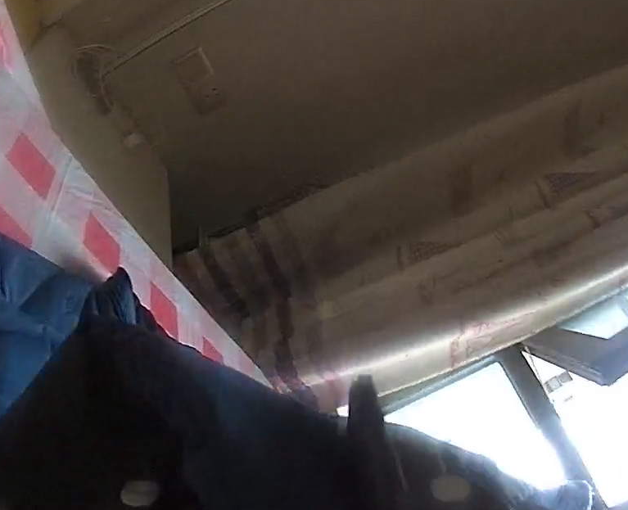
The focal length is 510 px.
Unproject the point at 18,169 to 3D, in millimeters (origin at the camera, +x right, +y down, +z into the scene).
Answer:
(-268, -81, 401)

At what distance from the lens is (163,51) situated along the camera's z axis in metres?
1.108

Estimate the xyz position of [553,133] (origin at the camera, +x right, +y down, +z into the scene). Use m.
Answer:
(0.633, -0.325, 1.207)

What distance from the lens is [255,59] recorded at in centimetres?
118.4

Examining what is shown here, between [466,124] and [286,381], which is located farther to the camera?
[466,124]

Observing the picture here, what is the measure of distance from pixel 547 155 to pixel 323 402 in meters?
0.871

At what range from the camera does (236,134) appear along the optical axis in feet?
4.288

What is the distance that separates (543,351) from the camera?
3.433 feet

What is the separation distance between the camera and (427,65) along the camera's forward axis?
1287 mm

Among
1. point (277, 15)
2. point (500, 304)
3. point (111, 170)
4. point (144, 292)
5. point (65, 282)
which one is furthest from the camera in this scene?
point (277, 15)

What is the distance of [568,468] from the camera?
1.033 m

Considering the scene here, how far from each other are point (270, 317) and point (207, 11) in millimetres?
704

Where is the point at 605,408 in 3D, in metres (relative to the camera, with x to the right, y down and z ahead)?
(0.765, 0.391, 1.118)

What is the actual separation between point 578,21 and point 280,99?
943 mm

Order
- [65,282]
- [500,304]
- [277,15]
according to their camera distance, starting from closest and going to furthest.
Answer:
[65,282] < [500,304] < [277,15]

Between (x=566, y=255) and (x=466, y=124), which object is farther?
(x=466, y=124)

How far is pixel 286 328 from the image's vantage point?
103.3 centimetres

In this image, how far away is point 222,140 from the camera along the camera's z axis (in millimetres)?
1306

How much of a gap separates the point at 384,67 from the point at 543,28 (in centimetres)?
51.5

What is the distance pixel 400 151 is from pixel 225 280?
0.526m

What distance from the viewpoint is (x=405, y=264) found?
1.089m

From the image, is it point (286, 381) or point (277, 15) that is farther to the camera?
point (277, 15)

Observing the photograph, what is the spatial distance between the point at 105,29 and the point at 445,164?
2.858ft
